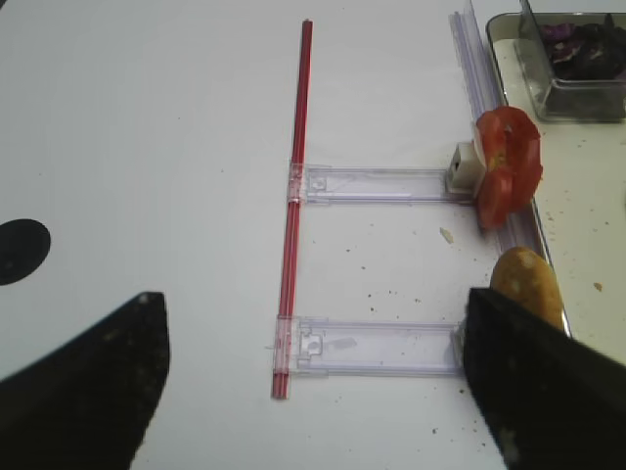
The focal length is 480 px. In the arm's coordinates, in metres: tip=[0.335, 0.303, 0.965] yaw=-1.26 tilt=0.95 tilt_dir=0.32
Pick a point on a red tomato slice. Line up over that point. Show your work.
Red tomato slice: at (496, 190)
Going straight down, the gripper lands at: (314, 445)
Gap right in the image ≈ 0.130 m
Gap up in the image ≈ 0.157 m
Image right, in the arm's axes = (cos(yaw), sin(yaw)) = (cos(-1.26), sin(-1.26)) = (0.306, -0.952)
Image up, in the arm's axes = (-sin(yaw), cos(yaw)) = (0.952, 0.306)
Move = gap right × image right + gap up × image up = 0.130 × (0.306, -0.952) + 0.157 × (0.952, 0.306) = (0.189, -0.076) m
New position = tip + move = (0.335, 0.303) + (0.189, -0.076) = (0.524, 0.227) m
Length of the move = √(0.189² + (-0.076)²) = 0.204 m
Already lined up (within 0.02 m)? 0.204 ≥ 0.02, so no
